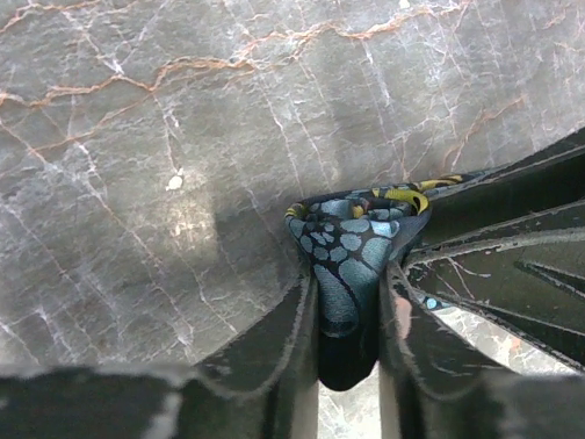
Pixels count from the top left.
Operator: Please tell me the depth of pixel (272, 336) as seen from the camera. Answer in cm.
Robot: 9.2 cm.
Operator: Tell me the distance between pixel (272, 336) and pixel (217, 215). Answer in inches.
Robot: 2.5 in.
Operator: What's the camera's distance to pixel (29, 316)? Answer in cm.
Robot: 12.8 cm.
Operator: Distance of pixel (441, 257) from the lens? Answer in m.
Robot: 0.140 m.
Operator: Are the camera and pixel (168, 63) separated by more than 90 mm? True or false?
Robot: True.
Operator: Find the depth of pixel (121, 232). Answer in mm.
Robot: 137 mm.
